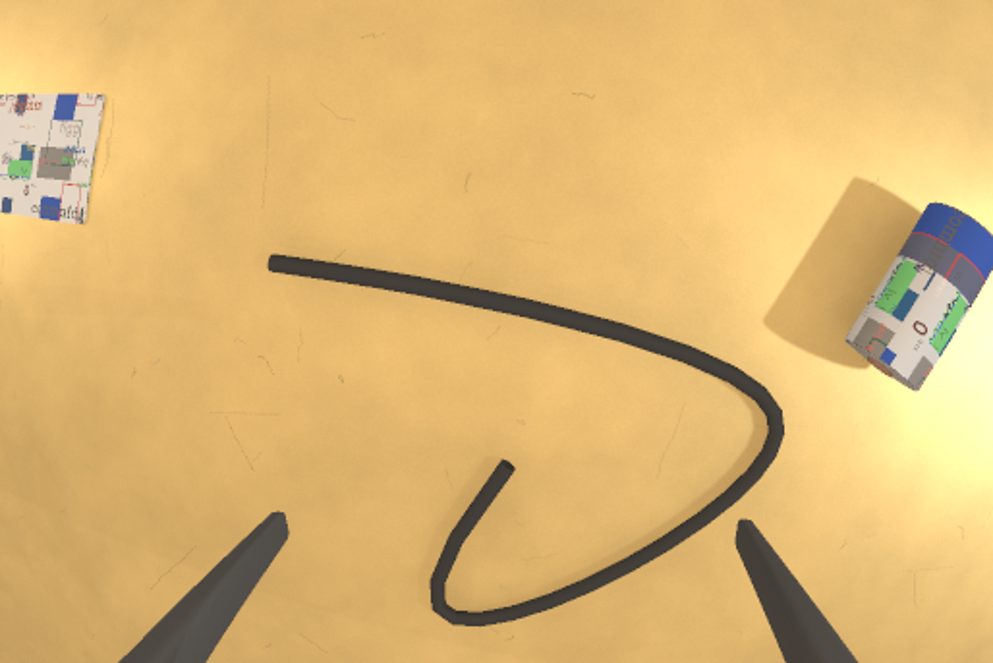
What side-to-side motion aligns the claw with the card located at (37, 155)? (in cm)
Maybe 21.4 cm to the left.
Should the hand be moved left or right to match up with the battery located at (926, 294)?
right
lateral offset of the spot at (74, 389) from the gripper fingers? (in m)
Looks like 0.207 m to the left.
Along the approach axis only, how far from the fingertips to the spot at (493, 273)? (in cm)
I'd say 11.5 cm.
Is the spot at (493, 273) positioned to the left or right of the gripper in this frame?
For the spot at (493, 273), it's left.
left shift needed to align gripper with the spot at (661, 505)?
No
